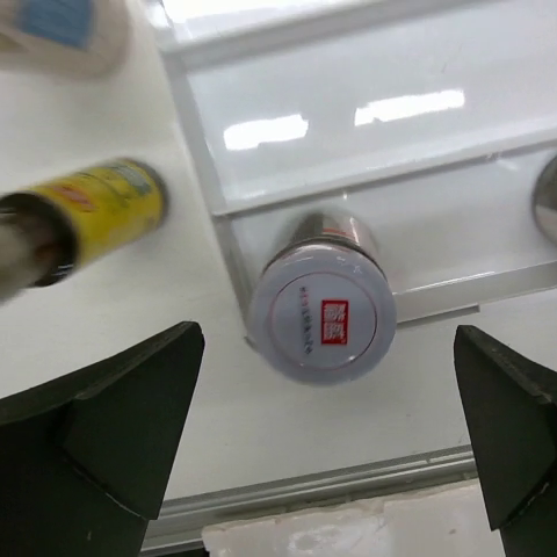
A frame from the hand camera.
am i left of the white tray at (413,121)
Yes.
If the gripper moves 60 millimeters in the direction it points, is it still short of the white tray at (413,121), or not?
Yes.
